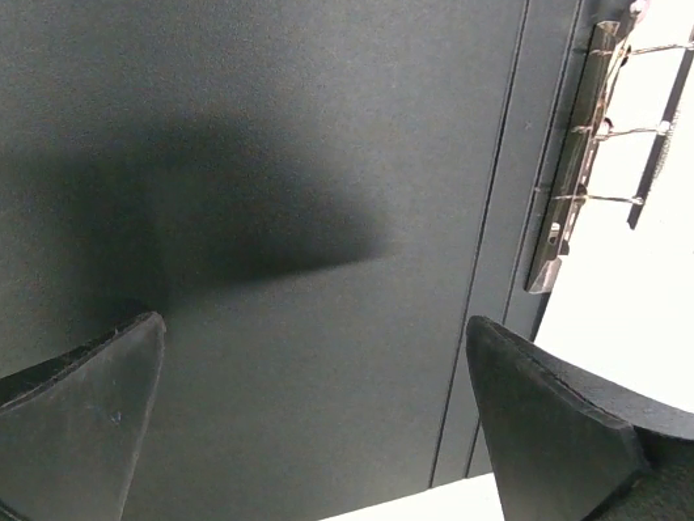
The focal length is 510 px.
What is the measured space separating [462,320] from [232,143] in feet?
0.37

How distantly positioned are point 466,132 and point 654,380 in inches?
7.59

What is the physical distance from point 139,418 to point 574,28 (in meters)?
0.17

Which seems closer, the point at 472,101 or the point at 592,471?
the point at 592,471

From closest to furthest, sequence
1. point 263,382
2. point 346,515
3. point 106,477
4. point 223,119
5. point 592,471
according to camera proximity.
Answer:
point 592,471 → point 106,477 → point 223,119 → point 263,382 → point 346,515

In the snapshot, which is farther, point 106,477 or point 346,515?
point 346,515

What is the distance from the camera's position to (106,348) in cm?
11.4

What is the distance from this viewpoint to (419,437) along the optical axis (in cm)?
22.4

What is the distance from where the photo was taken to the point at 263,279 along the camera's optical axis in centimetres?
16.1

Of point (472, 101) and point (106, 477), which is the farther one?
point (472, 101)

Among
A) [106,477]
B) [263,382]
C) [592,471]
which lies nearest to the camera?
[592,471]

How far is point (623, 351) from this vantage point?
0.808 ft

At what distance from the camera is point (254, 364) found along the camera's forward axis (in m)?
0.17

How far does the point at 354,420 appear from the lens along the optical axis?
0.20m

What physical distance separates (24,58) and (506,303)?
0.17 metres

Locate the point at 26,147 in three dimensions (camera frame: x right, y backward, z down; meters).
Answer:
(-0.078, -0.122, -0.028)

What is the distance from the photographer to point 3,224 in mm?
128

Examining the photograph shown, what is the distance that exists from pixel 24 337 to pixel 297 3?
11.8 cm

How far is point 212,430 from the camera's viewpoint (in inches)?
7.16

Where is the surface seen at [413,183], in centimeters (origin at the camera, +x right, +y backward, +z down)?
(2.1, -16.5, -2.4)

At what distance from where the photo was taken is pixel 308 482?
21.2 centimetres

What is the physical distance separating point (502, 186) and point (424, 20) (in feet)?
0.21

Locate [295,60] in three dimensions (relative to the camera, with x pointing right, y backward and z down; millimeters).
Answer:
(-14, -135, -53)
